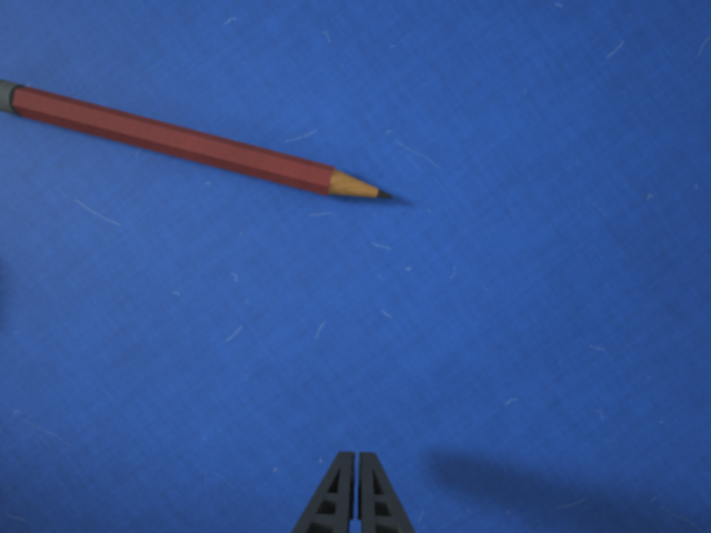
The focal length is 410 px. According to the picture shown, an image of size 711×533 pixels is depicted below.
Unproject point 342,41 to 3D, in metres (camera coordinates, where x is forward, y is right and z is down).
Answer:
(0.134, -0.004, -0.074)

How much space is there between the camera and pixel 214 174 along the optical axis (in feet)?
0.448

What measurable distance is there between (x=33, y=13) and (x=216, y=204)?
0.084m

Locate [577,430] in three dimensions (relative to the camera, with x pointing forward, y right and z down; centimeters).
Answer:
(14.3, 7.7, 5.7)

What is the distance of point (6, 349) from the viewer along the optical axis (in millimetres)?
140

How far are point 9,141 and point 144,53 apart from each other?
0.054 meters

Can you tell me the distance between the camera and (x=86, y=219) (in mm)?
137

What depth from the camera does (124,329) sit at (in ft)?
0.458

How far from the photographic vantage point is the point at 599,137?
137 mm

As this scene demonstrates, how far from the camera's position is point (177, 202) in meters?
0.137

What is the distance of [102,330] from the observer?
0.140 metres

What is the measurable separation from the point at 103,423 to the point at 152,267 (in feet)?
0.188

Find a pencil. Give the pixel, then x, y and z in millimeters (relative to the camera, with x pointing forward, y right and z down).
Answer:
(180, 141), at (127, -54, -39)

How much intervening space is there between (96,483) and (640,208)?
21.0 cm

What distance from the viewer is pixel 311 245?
0.138m
